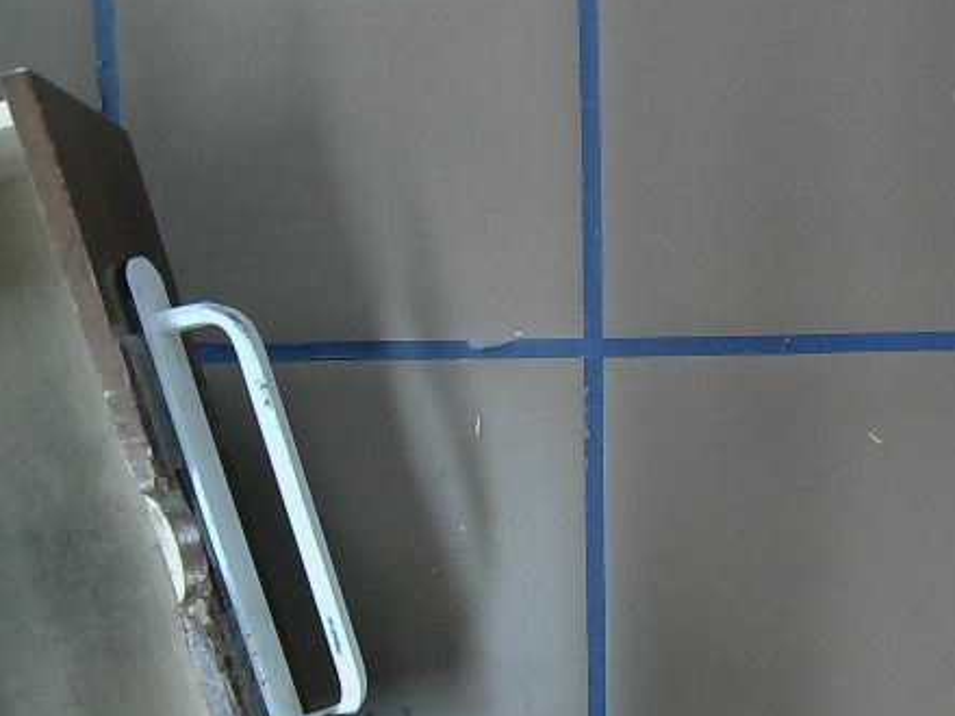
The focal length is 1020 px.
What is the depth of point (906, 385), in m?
0.52
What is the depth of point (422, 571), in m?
0.52
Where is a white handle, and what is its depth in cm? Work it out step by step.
Location: (166, 322)
Opposite edges: (202, 514), (303, 482)
Apparent span = sqrt((303 - 202)^2 + (514 - 482)^2) = 106 px
True span ≈ 3.6 cm
Distance = focal length * true span / apparent span = 1020 * 3.6 / 106 = 34.6 cm
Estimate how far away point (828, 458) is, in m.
0.52
